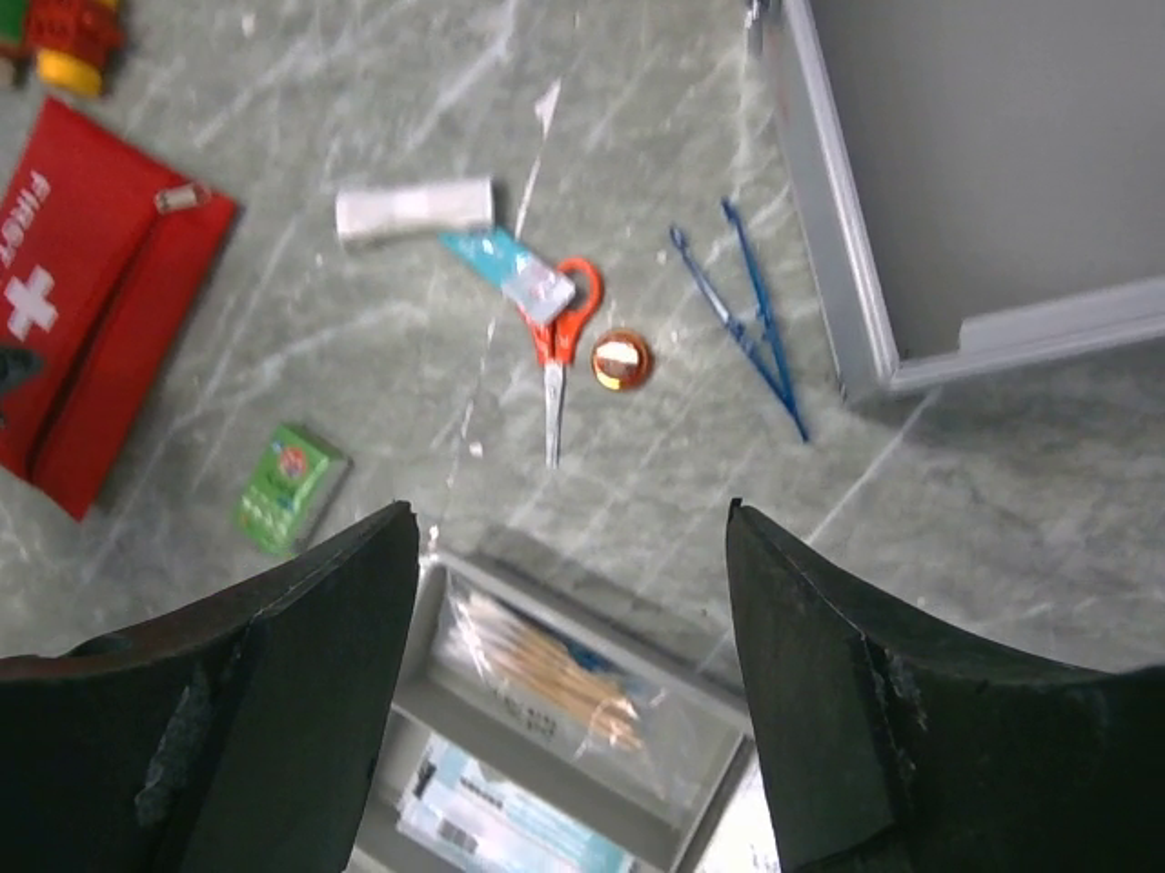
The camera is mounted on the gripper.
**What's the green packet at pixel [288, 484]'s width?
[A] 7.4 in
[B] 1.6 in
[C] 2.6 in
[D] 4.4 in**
B

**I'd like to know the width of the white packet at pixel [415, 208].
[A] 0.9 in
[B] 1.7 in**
A

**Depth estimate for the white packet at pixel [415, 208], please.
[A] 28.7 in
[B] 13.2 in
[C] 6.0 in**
B

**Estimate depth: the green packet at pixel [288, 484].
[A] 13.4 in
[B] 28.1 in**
A

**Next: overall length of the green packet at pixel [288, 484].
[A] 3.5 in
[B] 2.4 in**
B

